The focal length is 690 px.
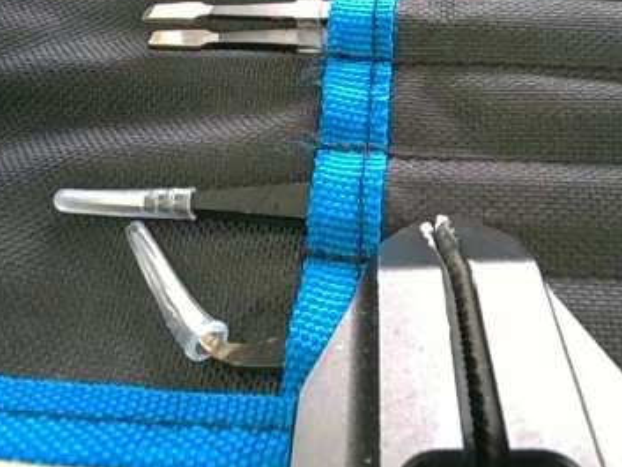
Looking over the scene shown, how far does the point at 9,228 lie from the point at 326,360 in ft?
0.227

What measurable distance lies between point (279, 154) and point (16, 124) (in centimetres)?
4.9

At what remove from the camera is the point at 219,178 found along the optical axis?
115mm

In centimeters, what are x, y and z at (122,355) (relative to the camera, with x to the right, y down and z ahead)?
(-2.8, 1.8, 10.6)

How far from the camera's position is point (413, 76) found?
11.9 centimetres

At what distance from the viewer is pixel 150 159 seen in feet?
0.388

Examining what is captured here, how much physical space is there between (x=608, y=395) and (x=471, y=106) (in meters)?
0.064

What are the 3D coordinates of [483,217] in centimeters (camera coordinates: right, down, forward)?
(2.7, -0.2, 10.4)

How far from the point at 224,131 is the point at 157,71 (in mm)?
20

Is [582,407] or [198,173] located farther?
[198,173]

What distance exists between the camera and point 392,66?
12.1 cm

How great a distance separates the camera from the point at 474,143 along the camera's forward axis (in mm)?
113

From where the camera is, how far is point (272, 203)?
111 millimetres

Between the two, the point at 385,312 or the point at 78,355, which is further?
the point at 78,355

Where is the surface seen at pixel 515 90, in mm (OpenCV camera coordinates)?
(35, -24, 115)

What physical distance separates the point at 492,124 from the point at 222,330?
0.055 m

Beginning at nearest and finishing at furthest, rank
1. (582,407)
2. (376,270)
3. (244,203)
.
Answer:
1. (582,407)
2. (376,270)
3. (244,203)

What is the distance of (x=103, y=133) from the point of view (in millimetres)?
123

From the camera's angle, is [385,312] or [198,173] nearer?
[385,312]

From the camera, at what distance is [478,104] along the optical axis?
0.115 metres

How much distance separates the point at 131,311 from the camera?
109 mm

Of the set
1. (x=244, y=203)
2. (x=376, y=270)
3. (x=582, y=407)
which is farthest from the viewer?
(x=244, y=203)
